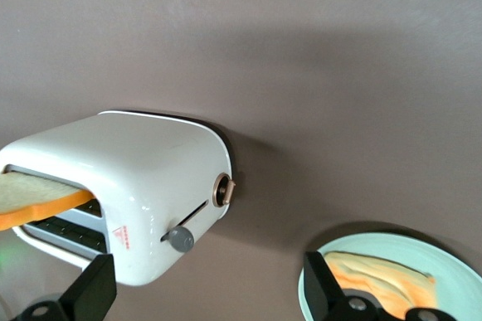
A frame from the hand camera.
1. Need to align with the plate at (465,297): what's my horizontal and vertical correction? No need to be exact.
Slide 0.24 metres right and 0.12 metres down.
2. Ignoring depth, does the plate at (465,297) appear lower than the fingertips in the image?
Yes.
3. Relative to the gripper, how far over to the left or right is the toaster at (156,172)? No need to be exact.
Approximately 0.06 metres left.
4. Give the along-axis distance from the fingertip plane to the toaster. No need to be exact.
The toaster: 0.14 metres.
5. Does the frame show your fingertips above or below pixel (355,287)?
In the frame, the fingertips are above pixel (355,287).
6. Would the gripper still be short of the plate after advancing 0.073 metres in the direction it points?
yes
